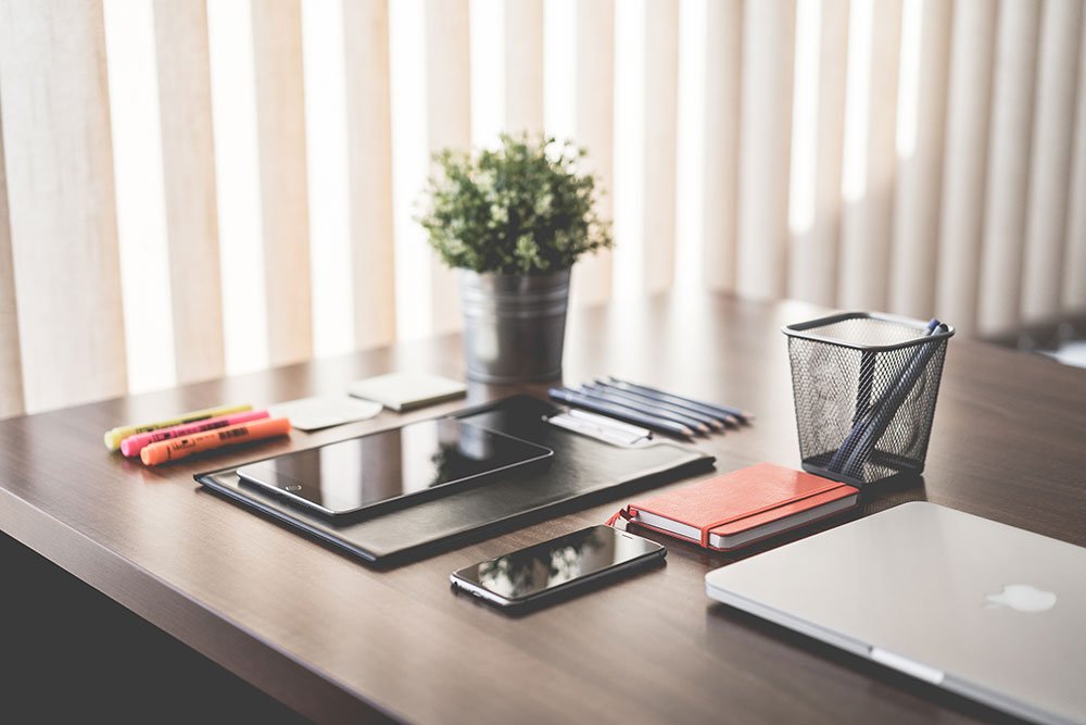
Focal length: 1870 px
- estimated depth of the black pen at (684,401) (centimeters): 119.9
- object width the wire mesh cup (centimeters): 8.1
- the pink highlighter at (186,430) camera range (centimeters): 112.3
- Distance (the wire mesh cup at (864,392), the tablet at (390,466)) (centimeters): 27.1
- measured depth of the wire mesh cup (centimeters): 104.4
